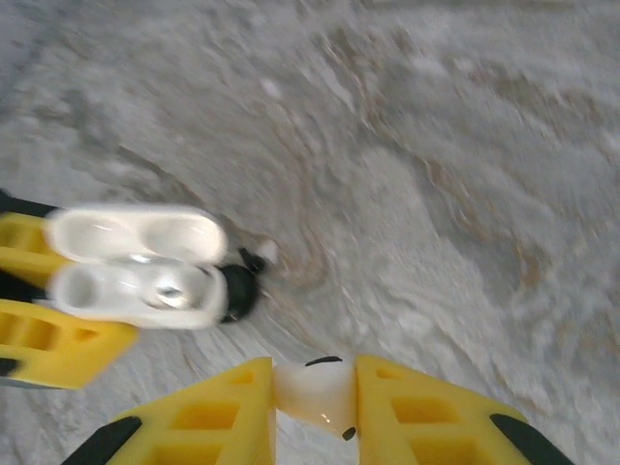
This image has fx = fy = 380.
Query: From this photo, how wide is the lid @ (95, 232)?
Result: around 1.8 cm
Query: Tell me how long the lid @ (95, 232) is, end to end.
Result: around 6.2 cm
